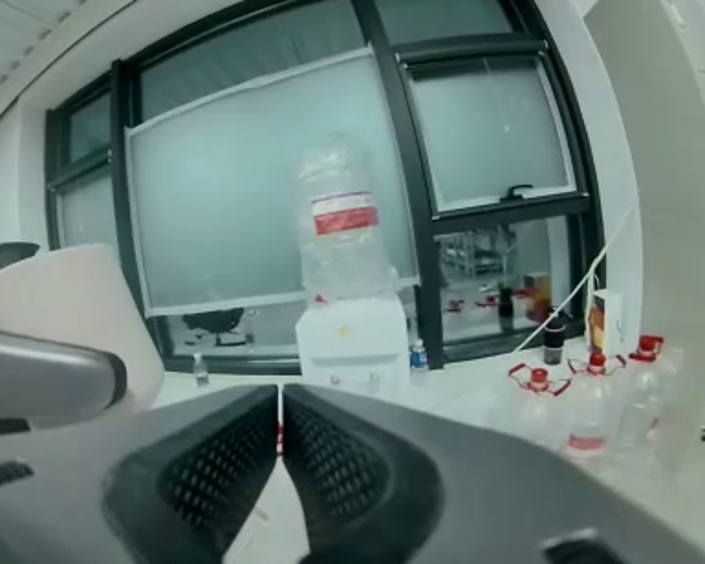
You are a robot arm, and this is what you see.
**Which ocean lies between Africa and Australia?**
The Indian Ocean

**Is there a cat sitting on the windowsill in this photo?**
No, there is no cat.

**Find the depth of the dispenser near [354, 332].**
~0.74 m.

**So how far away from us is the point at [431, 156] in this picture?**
~1.25 m.

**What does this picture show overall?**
A gripper points toward a white surface by dark-framed windows, with a large clear bottle on a white dispenser and several other plastic bottles nearby.

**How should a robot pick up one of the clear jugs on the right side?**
Lift it gently by its red handle.

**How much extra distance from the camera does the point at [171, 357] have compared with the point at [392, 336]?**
~0.80 m.

